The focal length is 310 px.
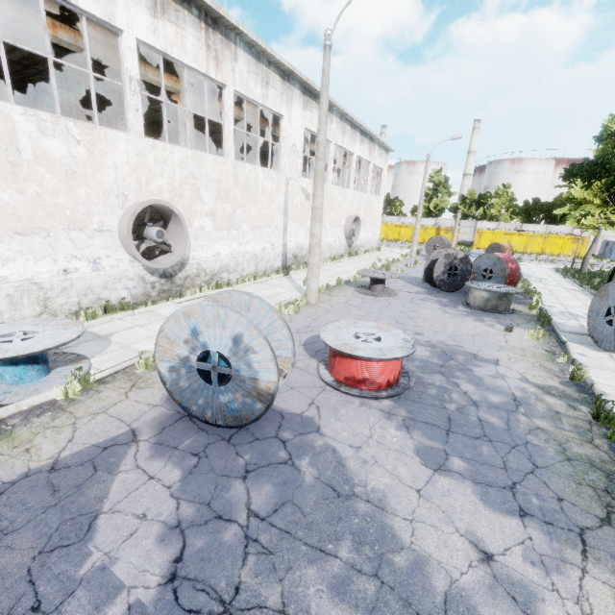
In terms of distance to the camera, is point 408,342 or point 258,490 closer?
point 258,490

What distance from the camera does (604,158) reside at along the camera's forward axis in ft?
49.6

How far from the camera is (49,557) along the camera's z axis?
120 inches

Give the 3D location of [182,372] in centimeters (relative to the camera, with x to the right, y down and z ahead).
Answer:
(-199, 103, 489)

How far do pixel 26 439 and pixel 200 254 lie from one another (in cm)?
901

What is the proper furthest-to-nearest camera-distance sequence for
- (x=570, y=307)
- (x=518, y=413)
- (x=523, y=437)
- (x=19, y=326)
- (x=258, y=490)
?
1. (x=570, y=307)
2. (x=19, y=326)
3. (x=518, y=413)
4. (x=523, y=437)
5. (x=258, y=490)

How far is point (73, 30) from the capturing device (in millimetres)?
9945

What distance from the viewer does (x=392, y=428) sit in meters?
5.23

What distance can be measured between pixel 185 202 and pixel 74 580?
434 inches

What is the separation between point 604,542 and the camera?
3525 millimetres

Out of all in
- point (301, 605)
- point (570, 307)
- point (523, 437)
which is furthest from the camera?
point (570, 307)

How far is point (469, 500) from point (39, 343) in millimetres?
7369

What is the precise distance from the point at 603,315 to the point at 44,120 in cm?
1630

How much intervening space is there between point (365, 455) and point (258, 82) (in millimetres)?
15377

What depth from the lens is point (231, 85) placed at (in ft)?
40.2

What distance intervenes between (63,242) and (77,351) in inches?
128

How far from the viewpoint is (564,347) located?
9.24 metres

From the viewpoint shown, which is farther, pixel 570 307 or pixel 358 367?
pixel 570 307

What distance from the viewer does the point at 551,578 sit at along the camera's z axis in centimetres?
314

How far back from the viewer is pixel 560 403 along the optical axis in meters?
6.28

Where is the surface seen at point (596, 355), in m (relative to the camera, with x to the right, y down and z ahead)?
(8.28, 1.36, 8.81)

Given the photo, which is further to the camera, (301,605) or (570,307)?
(570,307)

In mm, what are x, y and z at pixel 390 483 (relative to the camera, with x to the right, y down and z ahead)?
(1117, 2370, 4133)
